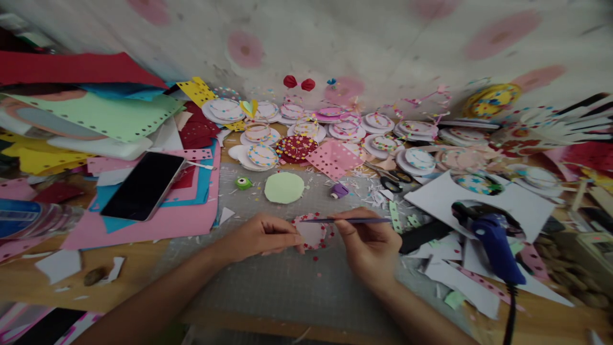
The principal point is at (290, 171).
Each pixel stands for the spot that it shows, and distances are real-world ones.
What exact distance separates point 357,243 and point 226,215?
0.22 m

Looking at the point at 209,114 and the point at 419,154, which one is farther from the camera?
the point at 209,114

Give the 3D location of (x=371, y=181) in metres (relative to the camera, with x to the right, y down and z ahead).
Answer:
(0.172, 0.027, 0.323)

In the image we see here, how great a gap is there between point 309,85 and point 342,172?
26.6 cm

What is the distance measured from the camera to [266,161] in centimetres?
31.2

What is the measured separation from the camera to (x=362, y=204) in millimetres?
296

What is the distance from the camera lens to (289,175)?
314 mm

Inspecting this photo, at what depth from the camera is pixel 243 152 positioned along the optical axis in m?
0.32

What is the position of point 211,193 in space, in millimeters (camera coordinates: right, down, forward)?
(-157, 56, 300)

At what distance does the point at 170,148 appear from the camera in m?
0.33

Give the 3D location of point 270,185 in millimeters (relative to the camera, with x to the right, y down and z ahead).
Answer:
(-40, 34, 299)

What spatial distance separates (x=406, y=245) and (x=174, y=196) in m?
0.42

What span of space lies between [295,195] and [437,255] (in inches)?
10.19

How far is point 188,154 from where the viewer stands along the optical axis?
0.33 m

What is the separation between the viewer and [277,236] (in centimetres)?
17.9

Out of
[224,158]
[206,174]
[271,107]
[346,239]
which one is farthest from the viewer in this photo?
[271,107]

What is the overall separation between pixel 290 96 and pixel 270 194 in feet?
1.11

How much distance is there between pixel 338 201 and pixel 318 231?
0.277 ft

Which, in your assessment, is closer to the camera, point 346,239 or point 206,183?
point 346,239

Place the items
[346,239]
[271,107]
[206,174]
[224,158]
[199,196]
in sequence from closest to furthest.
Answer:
[346,239]
[199,196]
[206,174]
[224,158]
[271,107]

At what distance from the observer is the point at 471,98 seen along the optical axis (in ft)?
1.14

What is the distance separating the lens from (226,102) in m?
0.38

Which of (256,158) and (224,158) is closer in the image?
(256,158)
